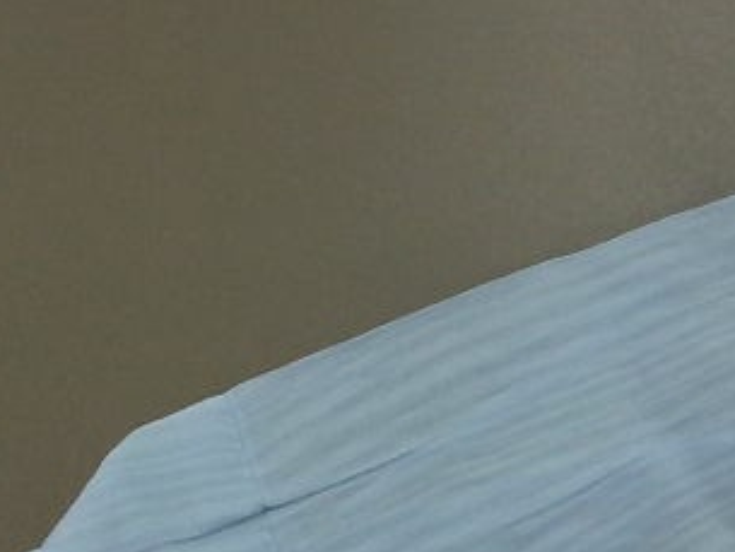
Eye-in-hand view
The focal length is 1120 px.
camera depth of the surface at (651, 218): 27.4 cm
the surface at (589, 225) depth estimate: 27.0 cm
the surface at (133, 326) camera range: 23.6 cm
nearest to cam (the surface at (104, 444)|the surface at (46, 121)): The surface at (104, 444)
